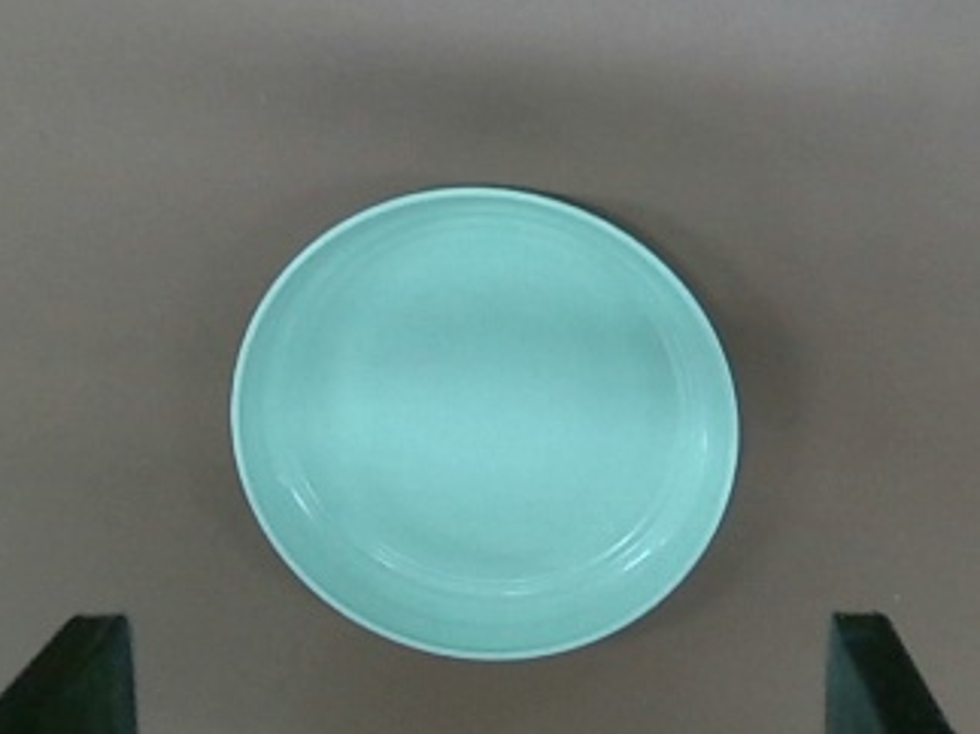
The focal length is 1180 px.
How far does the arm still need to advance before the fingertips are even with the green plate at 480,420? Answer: approx. 31.2 cm
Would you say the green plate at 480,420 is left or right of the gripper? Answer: left
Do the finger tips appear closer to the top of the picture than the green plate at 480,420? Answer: no
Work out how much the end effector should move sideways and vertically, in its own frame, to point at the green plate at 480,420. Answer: left: 2.2 cm, then down: 5.7 cm
